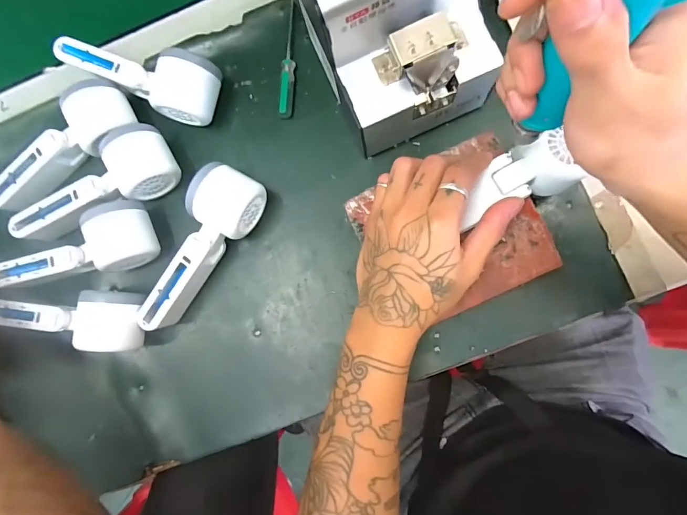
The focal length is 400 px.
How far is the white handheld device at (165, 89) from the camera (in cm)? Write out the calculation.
Opposite edges: (54, 41), (217, 103)
Actual size ≈ 17.6 cm
Size in the image = √((217 − 54)² + (103 − 41)²) = 174 px
Distance from the camera = focal length × actual size ÷ size in the image = 400 × 17.6 ÷ 174 = 40.5 cm
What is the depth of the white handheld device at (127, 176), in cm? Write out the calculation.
Opposite edges: (7, 227), (176, 159)
Actual size ≈ 18.0 cm
Size in the image = √((176 − 7)² + (227 − 159)²) = 182 px
Distance from the camera = focal length × actual size ÷ size in the image = 400 × 18.0 ÷ 182 = 39.6 cm
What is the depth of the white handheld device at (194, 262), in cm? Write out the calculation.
Opposite edges: (232, 167), (149, 331)
Actual size ≈ 17.4 cm
Size in the image = √((232 − 149)² + (331 − 167)²) = 184 px
Distance from the camera = focal length × actual size ÷ size in the image = 400 × 17.4 ÷ 184 = 37.8 cm
